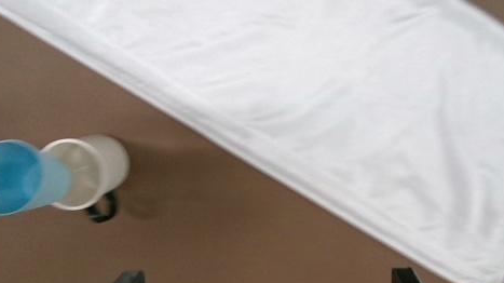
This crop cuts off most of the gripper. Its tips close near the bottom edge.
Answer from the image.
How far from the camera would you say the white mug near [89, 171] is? 0.53 metres
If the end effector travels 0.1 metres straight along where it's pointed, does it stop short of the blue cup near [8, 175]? yes
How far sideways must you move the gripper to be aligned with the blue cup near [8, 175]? left by 0.27 metres
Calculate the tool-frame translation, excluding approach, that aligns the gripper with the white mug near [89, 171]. left by 0.25 metres, down by 0.04 metres
